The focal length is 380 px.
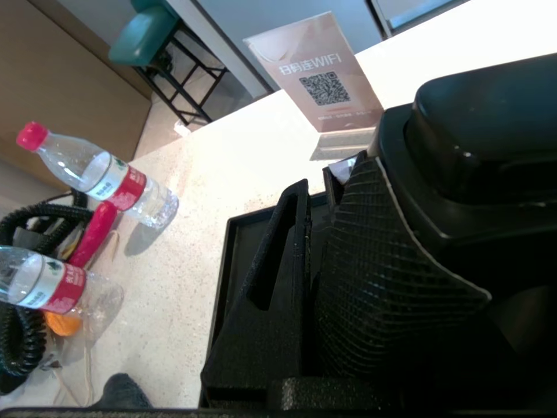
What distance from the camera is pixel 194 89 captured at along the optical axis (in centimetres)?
248.6

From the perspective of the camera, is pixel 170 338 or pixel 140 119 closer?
pixel 170 338

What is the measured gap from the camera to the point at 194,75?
2550 mm

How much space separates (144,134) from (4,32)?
34.97 inches

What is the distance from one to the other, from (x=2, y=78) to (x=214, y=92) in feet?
3.497

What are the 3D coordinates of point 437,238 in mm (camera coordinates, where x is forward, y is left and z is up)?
(51, -22, -4)

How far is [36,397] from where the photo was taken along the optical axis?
56.4cm

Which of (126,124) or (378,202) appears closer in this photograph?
(378,202)

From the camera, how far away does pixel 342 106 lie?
1.359ft

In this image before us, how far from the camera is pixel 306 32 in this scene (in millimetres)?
338

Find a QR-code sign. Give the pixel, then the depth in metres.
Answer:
(321, 79), 0.387 metres

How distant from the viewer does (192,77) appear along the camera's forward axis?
8.376 ft

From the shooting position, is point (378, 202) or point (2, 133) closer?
point (378, 202)

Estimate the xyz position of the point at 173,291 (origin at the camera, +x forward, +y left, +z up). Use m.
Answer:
(0.509, 0.137, -0.109)

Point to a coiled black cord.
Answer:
(23, 337)

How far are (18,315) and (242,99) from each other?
173.4cm

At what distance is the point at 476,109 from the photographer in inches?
2.31

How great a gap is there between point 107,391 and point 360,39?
1776mm

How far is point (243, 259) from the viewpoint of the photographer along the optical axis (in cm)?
45.5
